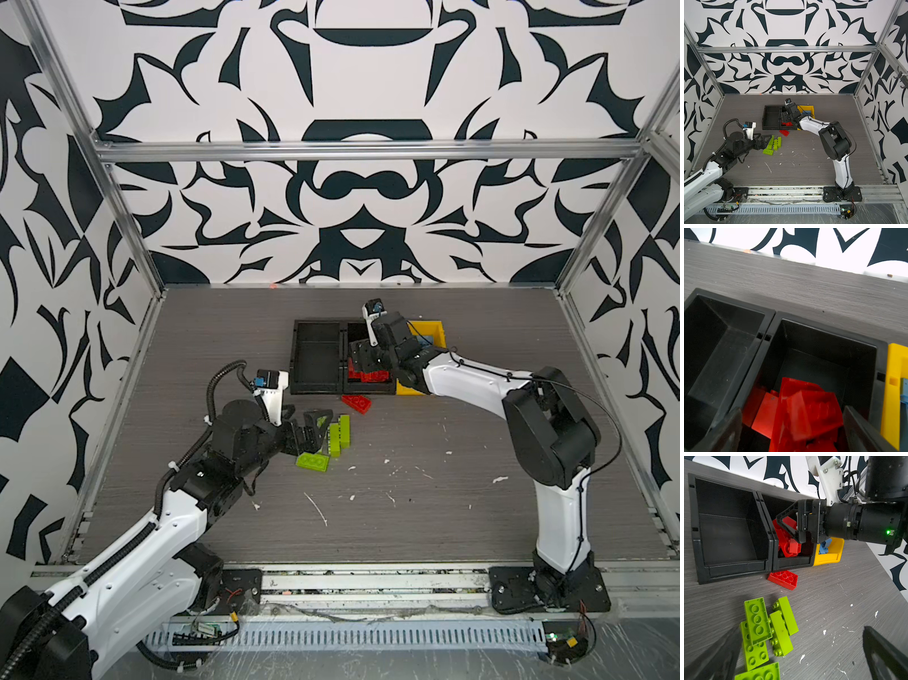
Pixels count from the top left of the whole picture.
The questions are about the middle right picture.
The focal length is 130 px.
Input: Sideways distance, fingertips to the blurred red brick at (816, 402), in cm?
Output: That's 2.1cm right.
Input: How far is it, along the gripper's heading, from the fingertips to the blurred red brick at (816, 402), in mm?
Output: Around 15mm forward.
